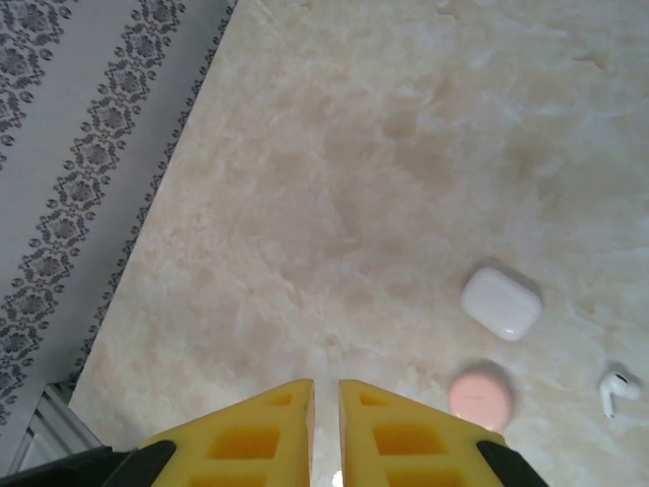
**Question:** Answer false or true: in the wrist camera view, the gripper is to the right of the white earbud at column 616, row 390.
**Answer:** false

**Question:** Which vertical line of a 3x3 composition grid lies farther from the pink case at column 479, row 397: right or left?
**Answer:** left

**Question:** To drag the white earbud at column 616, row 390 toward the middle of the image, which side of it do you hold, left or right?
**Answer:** left

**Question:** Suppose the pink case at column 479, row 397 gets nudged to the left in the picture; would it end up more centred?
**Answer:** yes

